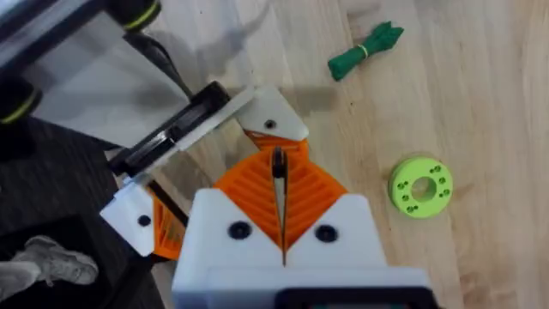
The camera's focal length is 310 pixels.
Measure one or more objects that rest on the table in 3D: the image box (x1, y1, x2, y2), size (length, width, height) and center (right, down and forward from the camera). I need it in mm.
green bundled cloth: [328, 21, 404, 82]; [98, 30, 28]; [114, -134, 403] mm
lime green plastic ring: [389, 157, 453, 218]; [92, 84, 21]; [206, 45, 449] mm

